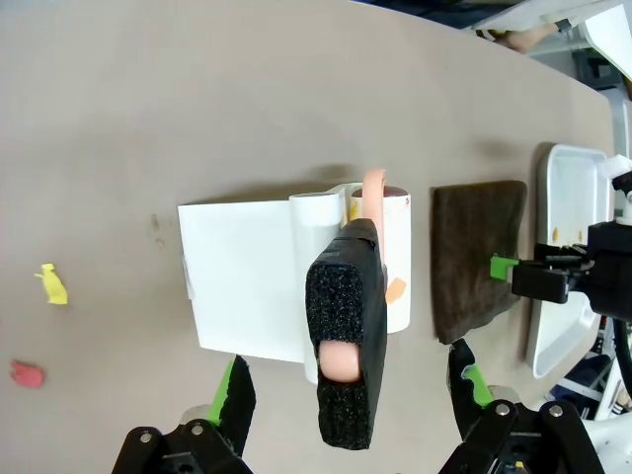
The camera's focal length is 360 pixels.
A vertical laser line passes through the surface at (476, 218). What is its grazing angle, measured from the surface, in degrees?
~88 deg
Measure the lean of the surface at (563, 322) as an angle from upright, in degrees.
~89 deg
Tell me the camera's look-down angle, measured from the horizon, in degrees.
~61 deg
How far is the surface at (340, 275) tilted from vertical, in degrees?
~51 deg
